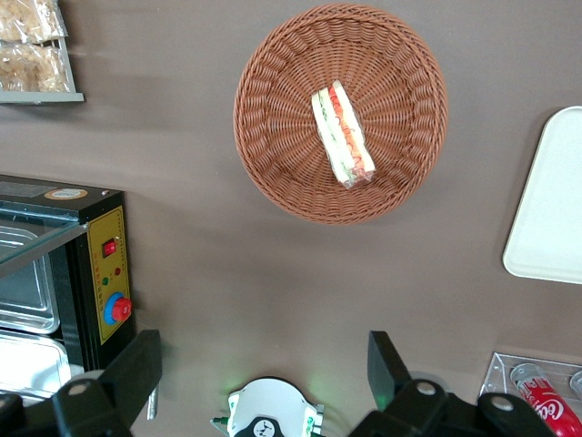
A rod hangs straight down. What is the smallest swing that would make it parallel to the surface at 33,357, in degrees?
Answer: about 89 deg
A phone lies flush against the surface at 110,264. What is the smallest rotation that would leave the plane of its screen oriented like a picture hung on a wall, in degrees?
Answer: about 0 deg
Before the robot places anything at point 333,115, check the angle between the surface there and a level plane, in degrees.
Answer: about 46 deg
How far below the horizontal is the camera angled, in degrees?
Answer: about 69 deg
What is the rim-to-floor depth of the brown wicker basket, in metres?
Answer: about 0.045m
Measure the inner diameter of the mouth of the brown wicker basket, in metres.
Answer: about 0.276m
